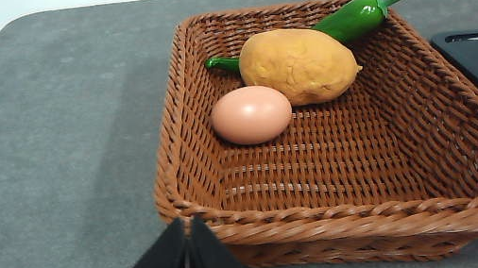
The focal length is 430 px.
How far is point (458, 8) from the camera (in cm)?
53.7
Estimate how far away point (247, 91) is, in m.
0.316
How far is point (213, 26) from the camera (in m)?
0.429
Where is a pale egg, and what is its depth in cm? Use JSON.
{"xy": [250, 114], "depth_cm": 30.6}
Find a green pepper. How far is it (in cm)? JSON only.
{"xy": [356, 16], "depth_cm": 36.7}
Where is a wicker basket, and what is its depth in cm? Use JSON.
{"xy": [191, 174], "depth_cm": 25.4}
